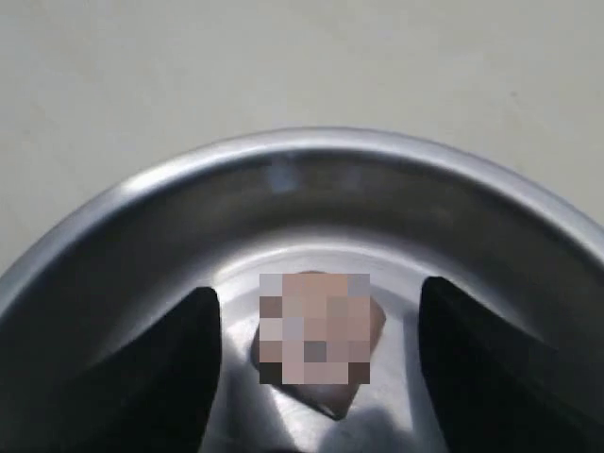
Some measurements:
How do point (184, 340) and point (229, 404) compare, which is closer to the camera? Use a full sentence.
In the comparison between point (184, 340) and point (229, 404), the closer to the camera is point (184, 340).
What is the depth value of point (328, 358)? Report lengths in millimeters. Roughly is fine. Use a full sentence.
Point (328, 358) lies at roughly 116 mm from the camera.
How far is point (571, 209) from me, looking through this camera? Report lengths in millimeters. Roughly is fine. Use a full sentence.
The depth of point (571, 209) is 115 mm.
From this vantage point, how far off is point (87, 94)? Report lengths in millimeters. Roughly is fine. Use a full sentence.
Point (87, 94) sits 201 mm from the camera.
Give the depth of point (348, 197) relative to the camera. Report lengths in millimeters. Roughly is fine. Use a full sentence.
The camera sees point (348, 197) at a depth of 144 mm.
